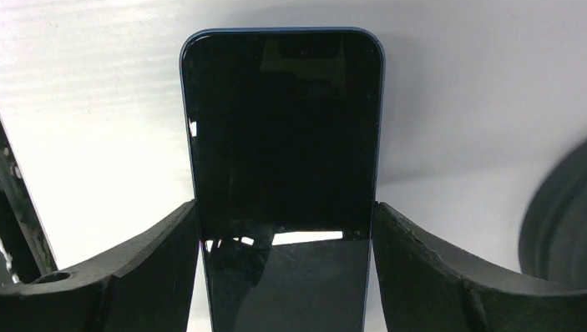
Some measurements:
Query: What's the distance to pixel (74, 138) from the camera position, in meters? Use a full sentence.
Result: The z-distance from the camera to pixel (74, 138) is 0.154 meters.
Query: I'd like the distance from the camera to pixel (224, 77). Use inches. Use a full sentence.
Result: From where the picture was taken, pixel (224, 77) is about 4.9 inches away.
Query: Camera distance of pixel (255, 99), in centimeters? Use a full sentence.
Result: The depth of pixel (255, 99) is 12.6 centimeters.
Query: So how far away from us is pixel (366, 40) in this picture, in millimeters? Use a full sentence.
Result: The distance between the lens and pixel (366, 40) is 119 millimeters.
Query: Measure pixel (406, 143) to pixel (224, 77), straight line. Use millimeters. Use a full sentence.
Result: Between pixel (406, 143) and pixel (224, 77), the distance is 82 millimeters.
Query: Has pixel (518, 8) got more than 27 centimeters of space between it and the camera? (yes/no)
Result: no
